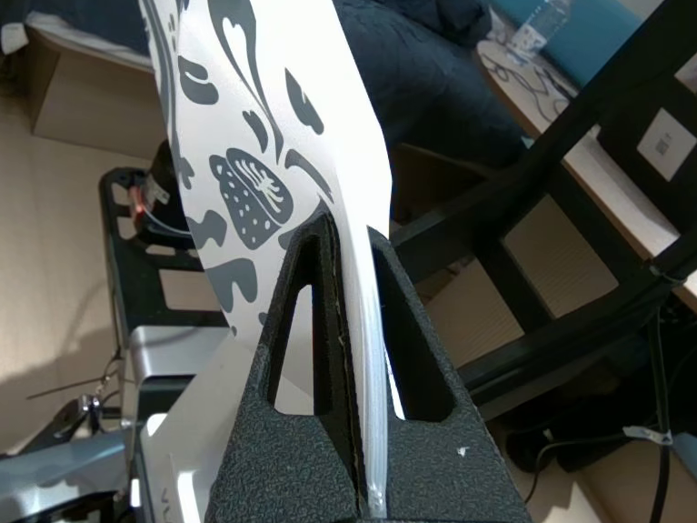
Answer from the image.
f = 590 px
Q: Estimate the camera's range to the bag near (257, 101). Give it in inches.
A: 5.7 in
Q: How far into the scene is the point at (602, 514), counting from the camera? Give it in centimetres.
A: 164.3 cm
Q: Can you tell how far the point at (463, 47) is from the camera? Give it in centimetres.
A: 195.7 cm
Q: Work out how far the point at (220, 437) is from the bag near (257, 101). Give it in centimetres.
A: 29.2 cm
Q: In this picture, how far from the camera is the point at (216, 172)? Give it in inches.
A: 6.8 in
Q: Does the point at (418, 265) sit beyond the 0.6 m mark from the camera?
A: nope
